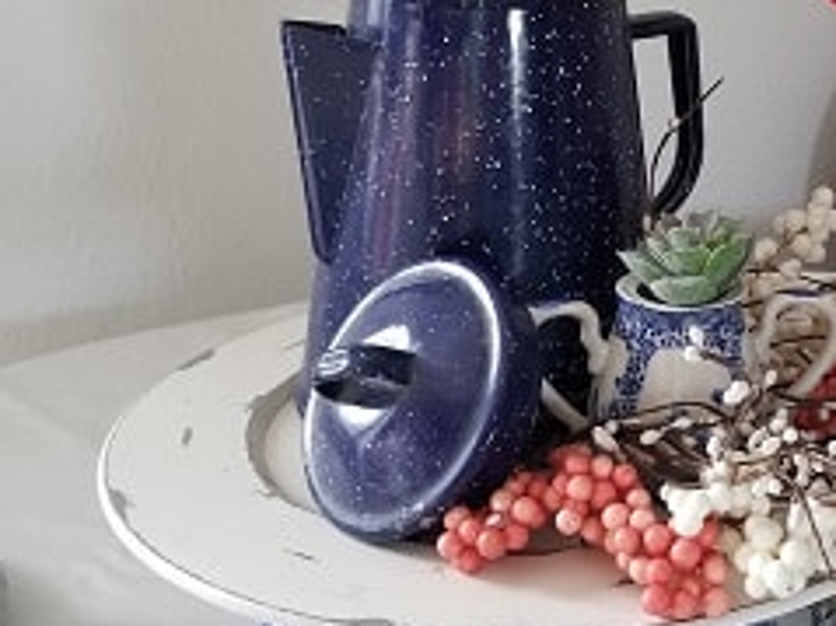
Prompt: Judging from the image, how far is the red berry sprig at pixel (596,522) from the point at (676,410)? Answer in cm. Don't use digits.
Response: Seven centimetres

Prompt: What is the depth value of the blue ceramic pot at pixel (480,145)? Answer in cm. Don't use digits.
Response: One hundred seventeen centimetres

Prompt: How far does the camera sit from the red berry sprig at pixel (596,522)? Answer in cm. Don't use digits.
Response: One hundred eleven centimetres

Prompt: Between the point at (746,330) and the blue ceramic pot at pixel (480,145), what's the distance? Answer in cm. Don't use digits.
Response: Fifteen centimetres

